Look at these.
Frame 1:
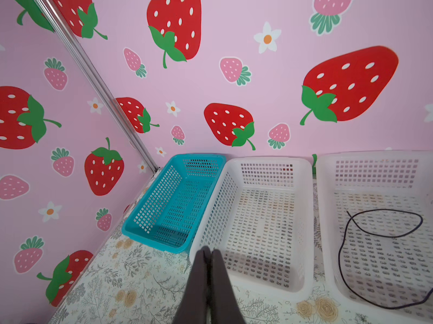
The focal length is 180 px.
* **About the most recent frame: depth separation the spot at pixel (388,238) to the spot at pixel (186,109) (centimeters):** 23
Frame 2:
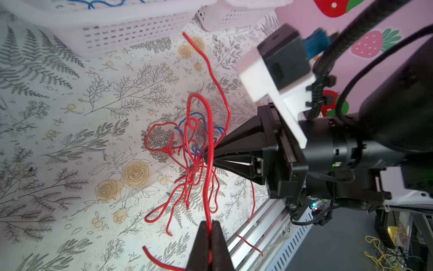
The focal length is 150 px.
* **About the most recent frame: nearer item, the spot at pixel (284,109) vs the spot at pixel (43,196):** spot at pixel (284,109)
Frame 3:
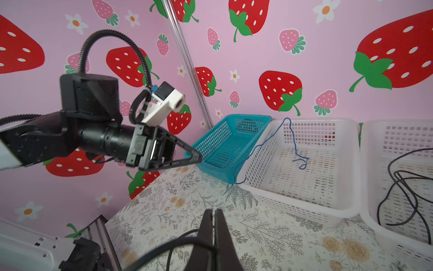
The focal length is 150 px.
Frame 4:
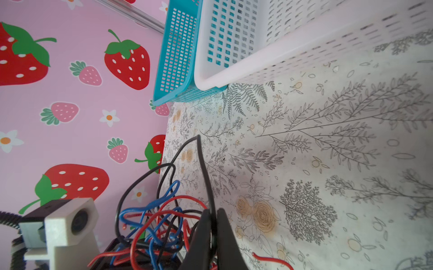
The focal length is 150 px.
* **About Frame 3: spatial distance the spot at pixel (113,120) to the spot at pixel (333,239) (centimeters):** 51
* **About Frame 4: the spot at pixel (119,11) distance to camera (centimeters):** 59
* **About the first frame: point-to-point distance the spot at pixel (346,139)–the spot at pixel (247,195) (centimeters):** 33
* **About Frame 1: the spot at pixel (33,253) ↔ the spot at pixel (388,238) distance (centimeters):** 98
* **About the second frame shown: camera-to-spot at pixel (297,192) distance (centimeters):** 15
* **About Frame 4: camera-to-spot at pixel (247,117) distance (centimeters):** 27
